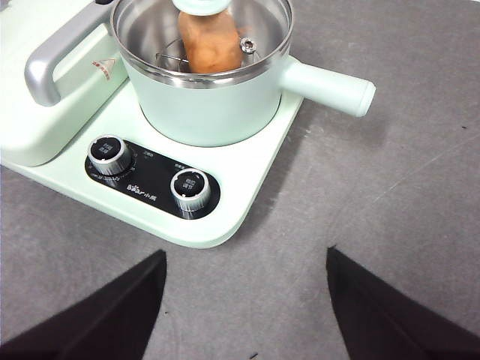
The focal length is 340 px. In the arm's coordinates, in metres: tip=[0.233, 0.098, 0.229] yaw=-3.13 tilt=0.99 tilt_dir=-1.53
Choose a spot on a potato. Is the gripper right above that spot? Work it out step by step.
Potato: at (210, 44)
Spot straight below the gripper: (255, 353)
Error right in the image ≈ -0.035 m
Error up in the image ≈ 0.220 m
Image right, in the arm's axes = (cos(yaw), sin(yaw)) = (cos(-3.13), sin(-3.13)) = (-1.000, -0.012)
Image up, in the arm's axes = (-sin(yaw), cos(yaw)) = (0.012, -1.000)
Move = error right × image right + error up × image up = -0.035 × (-1.000, -0.012) + 0.220 × (0.012, -1.000) = (0.038, -0.220) m
Target = tip + move = (0.233, 0.098) + (0.038, -0.220) = (0.271, -0.122) m
Distance to move = √(0.038² + (-0.220)²) = 0.223 m
Lined up (within 0.02 m)? 0.223 ≥ 0.02, so no
